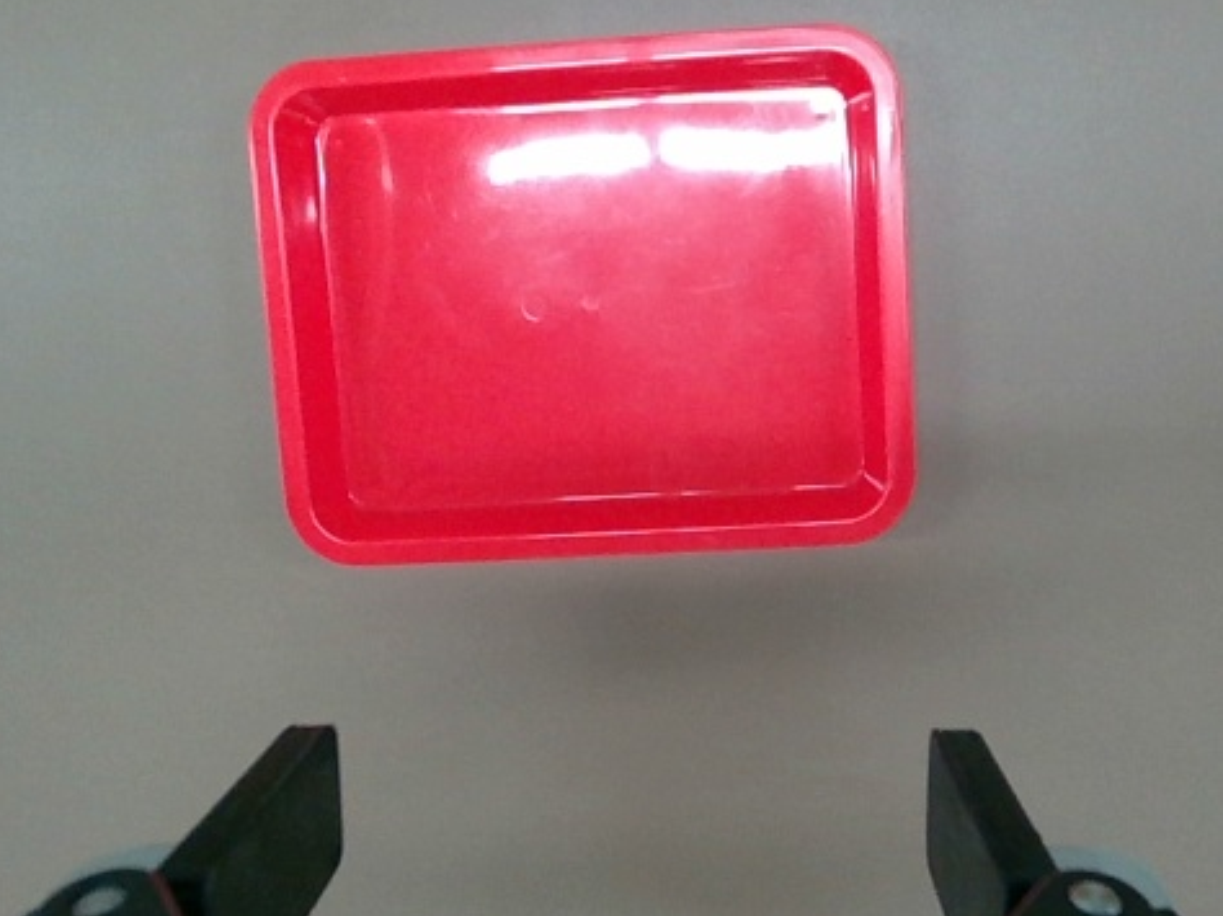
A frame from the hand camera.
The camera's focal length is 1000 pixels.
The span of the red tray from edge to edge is 33.0 centimeters.
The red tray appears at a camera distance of 54.0 centimeters.
